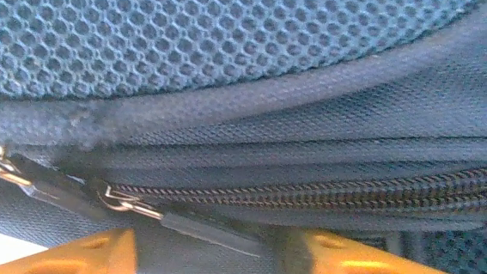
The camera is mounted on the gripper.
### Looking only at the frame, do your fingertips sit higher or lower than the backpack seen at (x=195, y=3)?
Lower

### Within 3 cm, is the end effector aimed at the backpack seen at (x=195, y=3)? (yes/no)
No

